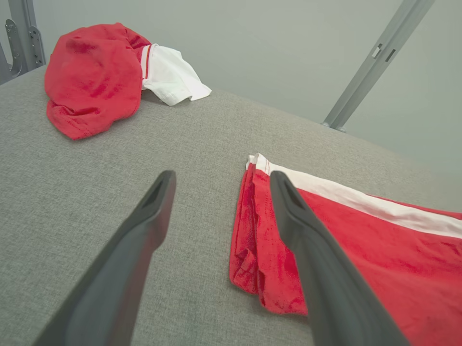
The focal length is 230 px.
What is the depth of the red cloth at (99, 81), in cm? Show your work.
True size: about 12.0 cm
Edge pixels: (46, 72), (141, 89)
Apparent size = sqrt((141 - 46)^2 + (89 - 72)^2) = 97 px
Distance = focal length * true size / apparent size = 230 * 12.0 / 97 = 28.5 cm
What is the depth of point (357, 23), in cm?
55.2
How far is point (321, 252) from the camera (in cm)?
7.2
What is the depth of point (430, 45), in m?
0.56
